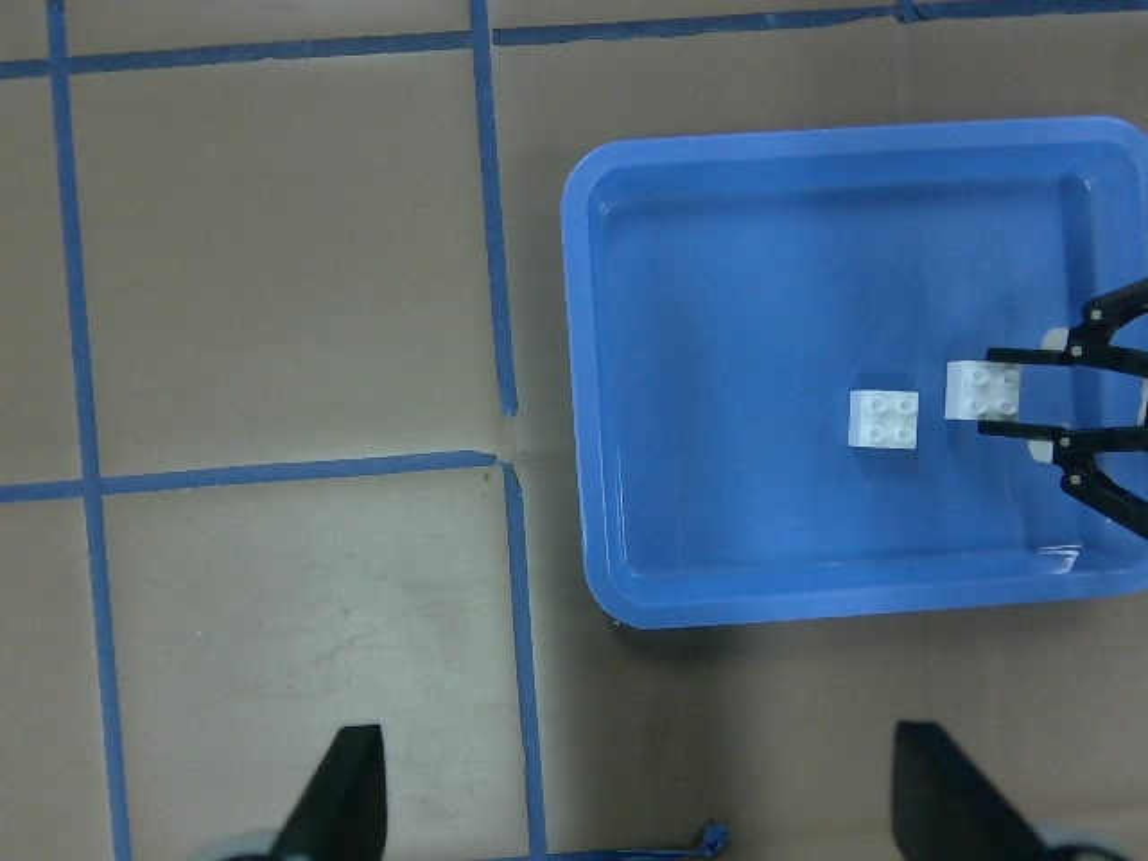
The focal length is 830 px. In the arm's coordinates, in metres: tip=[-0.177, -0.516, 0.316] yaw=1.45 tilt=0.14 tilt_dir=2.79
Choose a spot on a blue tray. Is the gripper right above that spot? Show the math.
Blue tray: at (756, 277)
Spot straight below the gripper: (589, 551)
Gap right in the image ~ 0.101 m
Gap up in the image ~ 0.154 m
Image right, in the arm's axes = (cos(yaw), sin(yaw)) = (cos(1.45), sin(1.45)) = (0.121, 0.993)
Image up, in the arm's axes = (-sin(yaw), cos(yaw)) = (-0.993, 0.121)
Move = gap right * image right + gap up * image up = 0.101 * (0.121, 0.993) + 0.154 * (-0.993, 0.121) = (-0.141, 0.119) m
Target = tip + move = (-0.177, -0.516) + (-0.141, 0.119) = (-0.318, -0.397) m
Distance to move = sqrt((-0.141)**2 + 0.119**2) = 0.185 m
Lined up (within 0.02 m)? 0.185 >= 0.02, so no
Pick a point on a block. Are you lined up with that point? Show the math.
Block: at (883, 417)
Spot straight below the gripper: (589, 551)
Gap right in the image ~ 0.167 m
Gap up in the image ~ 0.071 m
Image right, in the arm's axes = (cos(yaw), sin(yaw)) = (cos(1.45), sin(1.45)) = (0.121, 0.993)
Image up, in the arm's axes = (-sin(yaw), cos(yaw)) = (-0.993, 0.121)
Move = gap right * image right + gap up * image up = 0.167 * (0.121, 0.993) + 0.071 * (-0.993, 0.121) = (-0.050, 0.174) m
Target = tip + move = (-0.177, -0.516) + (-0.050, 0.174) = (-0.227, -0.342) m
Distance to move = sqrt((-0.050)**2 + 0.174**2) = 0.181 m
Lined up (within 0.02 m)? 0.181 >= 0.02, so no
